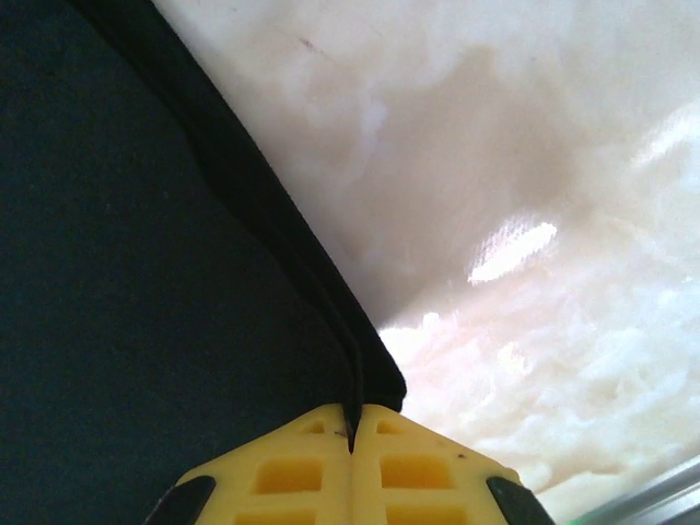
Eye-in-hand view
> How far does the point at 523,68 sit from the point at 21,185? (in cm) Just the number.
12.4
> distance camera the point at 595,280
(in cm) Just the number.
11.1
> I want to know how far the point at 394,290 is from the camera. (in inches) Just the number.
4.5
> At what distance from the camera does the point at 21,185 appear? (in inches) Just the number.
4.2
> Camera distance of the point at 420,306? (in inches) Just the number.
4.6
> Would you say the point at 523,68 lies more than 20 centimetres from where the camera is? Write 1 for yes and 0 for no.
0
